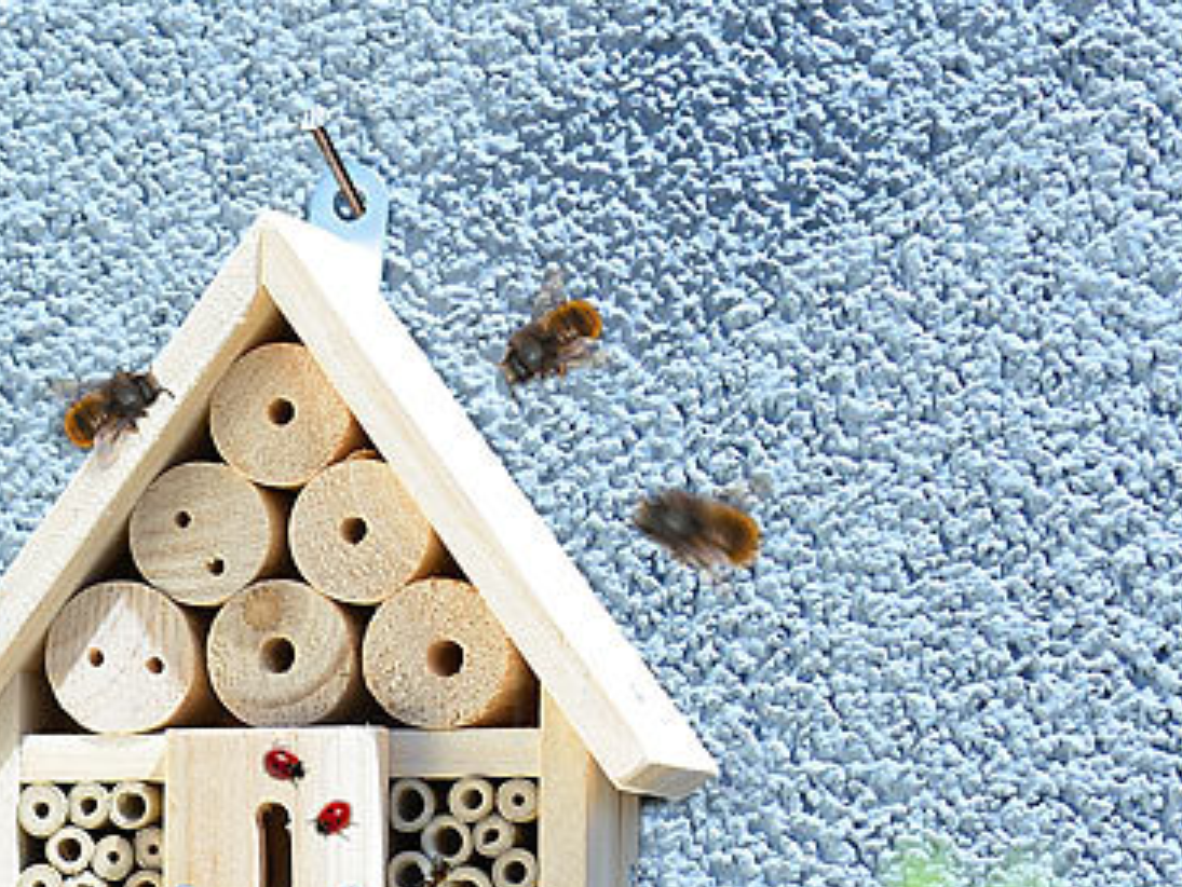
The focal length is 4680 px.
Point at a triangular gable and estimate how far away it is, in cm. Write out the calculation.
Pixel: (419, 461)
Opposite edges: (56, 506), (555, 538)
Apparent size = sqrt((555 - 56)**2 + (538 - 506)**2) = 500 px
True size ~ 9.9 cm
Depth = focal length * true size / apparent size = 4680 * 9.9 / 500 = 92.7 cm
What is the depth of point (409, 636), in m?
0.936
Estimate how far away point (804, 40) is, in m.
1.026
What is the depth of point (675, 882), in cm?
102.4
